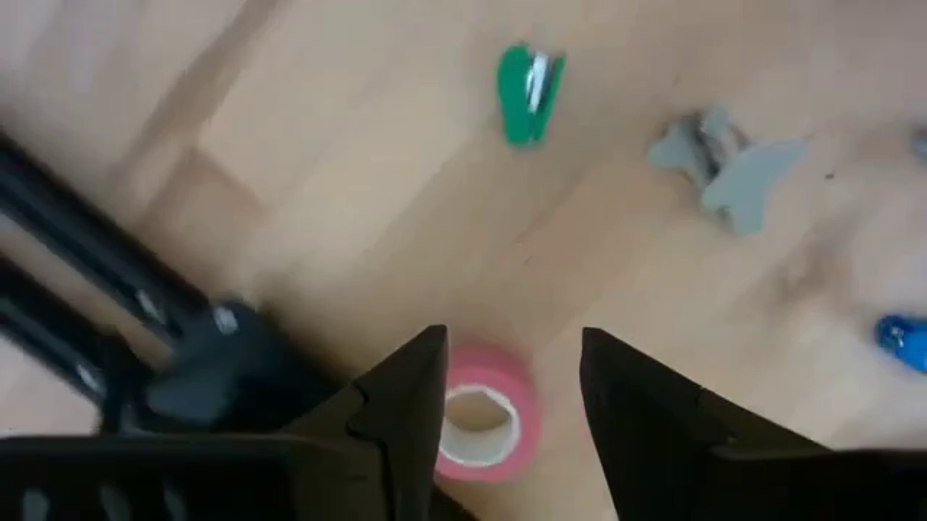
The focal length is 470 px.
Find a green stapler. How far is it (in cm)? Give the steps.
Location: (527, 94)
Opposite edges: (512, 143), (534, 52)
Apparent size = √((534 - 512)² + (143 - 52)²) = 94 px
Real size ≈ 3.7 cm
Depth = focal length · real size / apparent size = 470 · 3.7 / 94 = 18.5 cm
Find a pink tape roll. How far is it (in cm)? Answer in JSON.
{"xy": [483, 414], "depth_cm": 24.2}
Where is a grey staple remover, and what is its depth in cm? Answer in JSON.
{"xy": [724, 164], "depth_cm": 20.4}
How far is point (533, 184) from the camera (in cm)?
21.0
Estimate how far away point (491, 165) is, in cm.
20.9
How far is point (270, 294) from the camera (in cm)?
23.0
